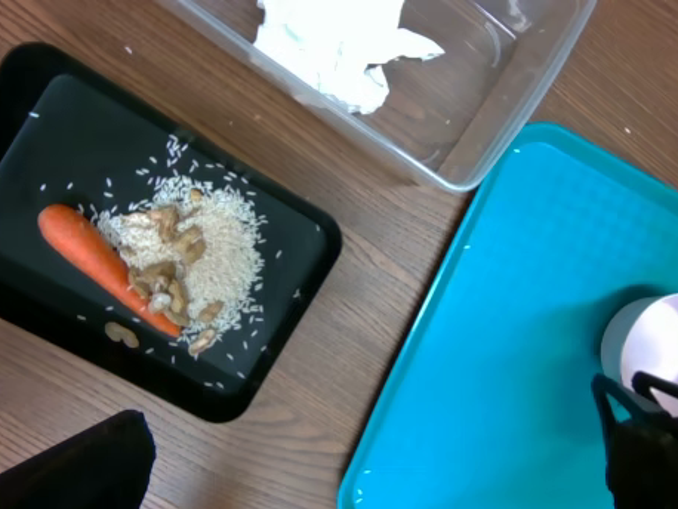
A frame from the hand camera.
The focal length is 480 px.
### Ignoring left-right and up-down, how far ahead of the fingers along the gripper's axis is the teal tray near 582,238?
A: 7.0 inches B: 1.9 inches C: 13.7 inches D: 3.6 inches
C

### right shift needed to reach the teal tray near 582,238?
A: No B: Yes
B

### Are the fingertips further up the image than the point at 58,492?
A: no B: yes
B

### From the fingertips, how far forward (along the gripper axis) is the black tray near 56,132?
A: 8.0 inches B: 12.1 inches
B

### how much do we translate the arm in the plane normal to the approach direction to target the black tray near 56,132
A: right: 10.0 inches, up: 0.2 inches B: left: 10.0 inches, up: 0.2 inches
B

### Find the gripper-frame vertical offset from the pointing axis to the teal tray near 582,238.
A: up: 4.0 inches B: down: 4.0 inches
B

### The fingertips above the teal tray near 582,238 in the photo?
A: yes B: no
B

